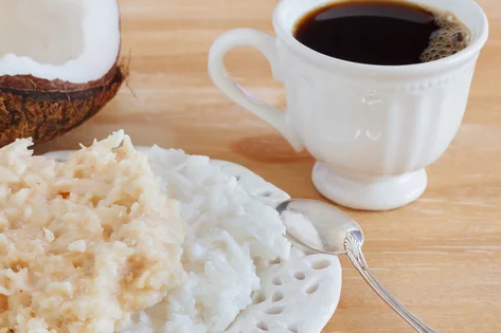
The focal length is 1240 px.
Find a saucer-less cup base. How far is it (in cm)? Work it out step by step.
Position in the image: (369, 188)
Edge pixels: (314, 183), (423, 191)
Size in the image = √((423 - 314)² + (191 - 183)²) = 109 px
Physical size ≈ 4.5 cm
Distance = focal length × physical size / size in the image = 1240 × 4.5 / 109 = 51.2 cm
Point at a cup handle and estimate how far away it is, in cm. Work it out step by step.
Position in the image: (237, 89)
Edge pixels: (225, 33), (297, 150)
Size in the image = √((297 - 225)² + (150 - 33)²) = 137 px
Physical size ≈ 5.9 cm
Distance = focal length × physical size / size in the image = 1240 × 5.9 / 137 = 53.4 cm
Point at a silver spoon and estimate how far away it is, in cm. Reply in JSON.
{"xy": [349, 242], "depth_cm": 47.1}
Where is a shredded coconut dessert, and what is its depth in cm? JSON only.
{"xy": [49, 250], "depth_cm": 43.0}
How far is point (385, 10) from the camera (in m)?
0.520
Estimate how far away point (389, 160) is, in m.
0.494
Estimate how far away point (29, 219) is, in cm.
44.2
